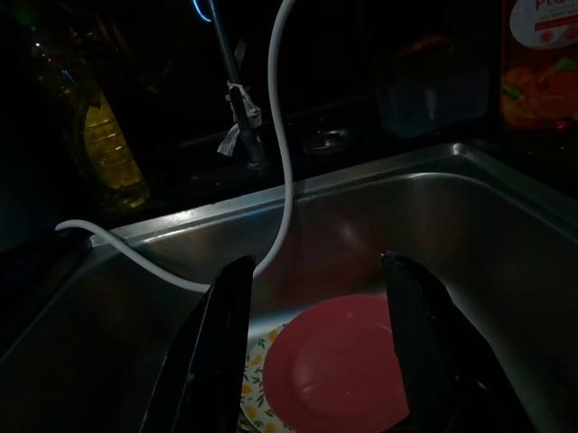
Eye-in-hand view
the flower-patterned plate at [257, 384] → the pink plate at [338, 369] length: 4.1 inches.
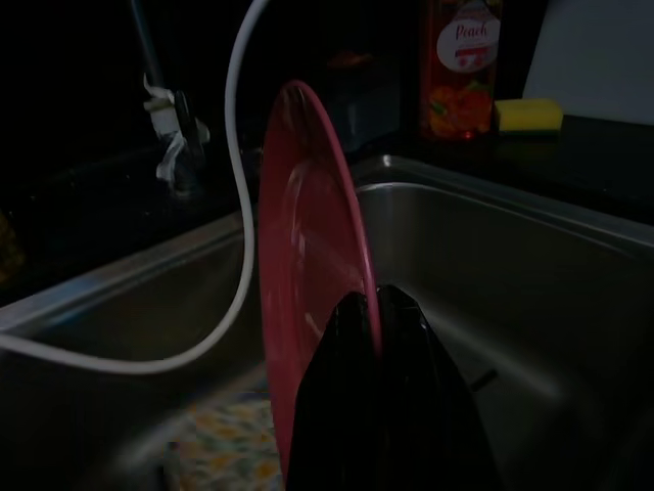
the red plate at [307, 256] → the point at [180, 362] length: 11.0 inches.
